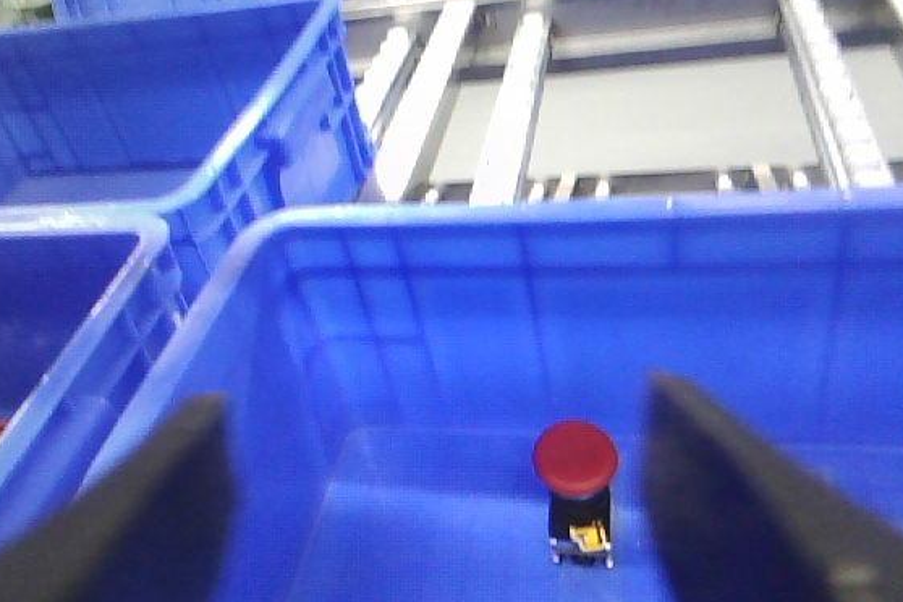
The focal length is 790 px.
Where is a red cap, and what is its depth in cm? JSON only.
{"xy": [575, 453], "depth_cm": 35.9}
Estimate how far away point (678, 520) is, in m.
0.11
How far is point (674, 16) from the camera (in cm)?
90.6
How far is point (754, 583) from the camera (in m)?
0.09
